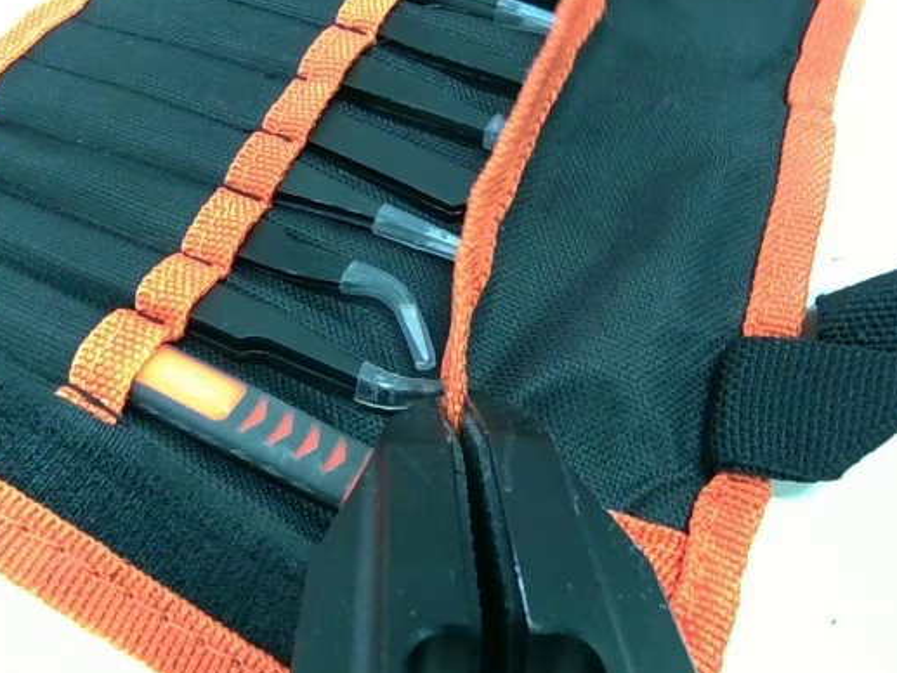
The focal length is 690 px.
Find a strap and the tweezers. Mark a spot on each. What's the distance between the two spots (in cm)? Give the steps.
Strap: at (838, 368), depth ≈ 10.2 cm
Tweezers: at (379, 229), depth ≈ 12.3 cm
Difference across the image ≈ 7.4 cm
Depth difference = 12.3 - 10.2 = 2.1 cm
Straight-line distance = sqrt(difference across the image^2 + depth difference^2) = sqrt(7.4^2 + 2.1^2) = 7.7 cm
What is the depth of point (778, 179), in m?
0.13
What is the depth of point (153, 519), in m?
0.10
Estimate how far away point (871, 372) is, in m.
0.10
